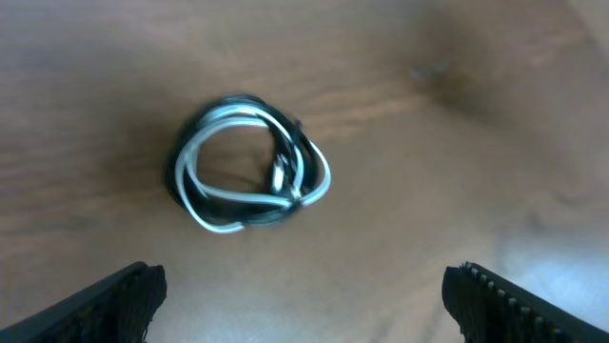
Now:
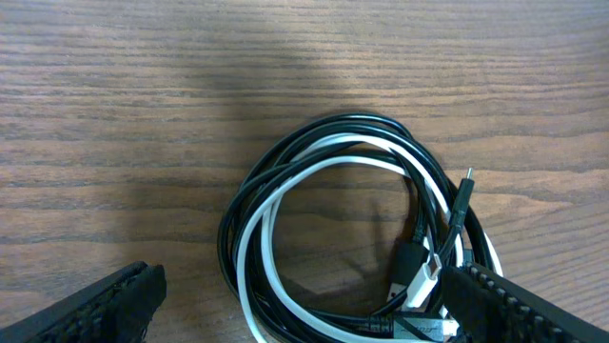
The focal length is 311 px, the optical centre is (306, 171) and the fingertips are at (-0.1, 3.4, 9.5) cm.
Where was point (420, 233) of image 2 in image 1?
[278, 155]
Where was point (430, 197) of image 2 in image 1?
[281, 134]
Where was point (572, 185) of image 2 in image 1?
[370, 114]
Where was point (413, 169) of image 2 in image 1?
[269, 121]
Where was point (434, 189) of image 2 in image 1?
[282, 129]
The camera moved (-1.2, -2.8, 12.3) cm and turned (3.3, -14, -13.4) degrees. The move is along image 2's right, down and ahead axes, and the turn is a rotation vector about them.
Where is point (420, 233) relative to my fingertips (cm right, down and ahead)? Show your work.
In image 1: (278, 155)
Lens distortion: small
Corrected for the turn = (278, 155) rotated by (-3.3, 14, 13.4) degrees = (356, 176)
Disparity in x = 356 - 420 = -64 px
Pixels from centre = 356 - 306 = 50 px
Depth = (focal length * move right - pixels from centre * move ahead) / disparity = (311 * (-1.2) - 50 * 12.3) / (-64) = (-373.2 - 615) / (-64) = -988.2 / (-64) = 15.4 cm
Right of the camera = (x - centre x) * depth / focal length = (420 - 306) * 15.4 / 311 = 5.6 cm
Down from the camera = (y - centre y) * depth / focal length = (233 - 171) * 15.4 / 311 = 3.1 cm
From the fingertips = (right, down, depth) - fingertips = (5.6, 3.1, 15.4) - (-0.1, 3.4, 9.5) = (5.7, -0.3, 5.9) cm
Between the fingers? no
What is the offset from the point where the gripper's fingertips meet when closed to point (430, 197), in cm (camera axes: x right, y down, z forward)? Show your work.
In image 1: (281, 134)
Lens distortion: small
Corrected for the turn = (281, 134) rotated by (-3.3, 14, 13.4) degrees = (364, 156)
Disparity in x = 364 - 430 = -66 px
Pixels from centre = 364 - 306 = 58 px
Depth = (focal length * move right - pixels from centre * move ahead) / disparity = (311 * (-1.2) - 58 * 12.3) / (-66) = (-373.2 - 713.4) / (-66) = -1086.6 / (-66) = 16.5 cm
Right of the camera = (x - centre x) * depth / focal length = (430 - 306) * 16.5 / 311 = 6.6 cm
Down from the camera = (y - centre y) * depth / focal length = (197 - 171) * 16.5 / 311 = 1.4 cm
From the fingertips = (right, down, depth) - fingertips = (6.6, 1.4, 16.5) - (-0.1, 3.4, 9.5) = (6.7, -2.0, 7.0) cm
Between the fingers? no
